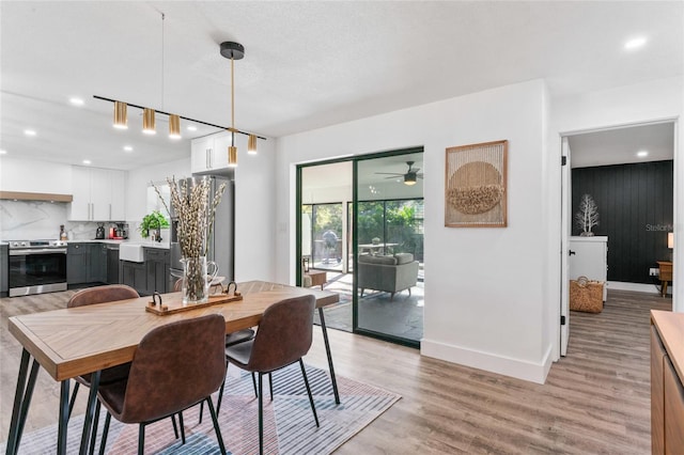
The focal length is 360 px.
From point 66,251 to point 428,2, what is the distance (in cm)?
731

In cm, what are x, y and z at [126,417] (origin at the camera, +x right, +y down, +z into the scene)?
(-88, 77, 146)

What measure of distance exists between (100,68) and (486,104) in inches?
123

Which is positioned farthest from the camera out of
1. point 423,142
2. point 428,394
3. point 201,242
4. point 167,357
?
point 423,142

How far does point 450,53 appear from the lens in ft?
8.17

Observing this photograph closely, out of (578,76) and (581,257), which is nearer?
(578,76)

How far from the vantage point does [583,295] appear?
17.0ft

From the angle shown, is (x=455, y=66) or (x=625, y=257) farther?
(x=625, y=257)

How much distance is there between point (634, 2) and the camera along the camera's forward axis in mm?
1900

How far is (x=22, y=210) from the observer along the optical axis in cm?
662

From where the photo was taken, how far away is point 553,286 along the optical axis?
3297 millimetres

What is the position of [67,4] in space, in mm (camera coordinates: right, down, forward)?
(-1485, -1207, 1941)

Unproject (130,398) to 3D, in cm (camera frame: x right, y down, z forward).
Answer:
(-85, 69, 145)

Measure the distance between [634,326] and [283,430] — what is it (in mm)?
4603

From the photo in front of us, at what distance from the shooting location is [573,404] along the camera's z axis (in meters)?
2.53

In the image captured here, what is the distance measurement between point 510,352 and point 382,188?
6.68ft

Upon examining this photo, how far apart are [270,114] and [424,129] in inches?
64.3

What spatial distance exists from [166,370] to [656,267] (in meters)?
8.02

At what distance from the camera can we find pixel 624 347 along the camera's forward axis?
3.72 metres

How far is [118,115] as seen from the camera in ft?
6.86

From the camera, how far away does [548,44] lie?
2.34 m

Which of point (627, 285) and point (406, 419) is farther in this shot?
point (627, 285)

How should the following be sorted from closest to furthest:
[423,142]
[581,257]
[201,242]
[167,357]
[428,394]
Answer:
[167,357] < [201,242] < [428,394] < [423,142] < [581,257]
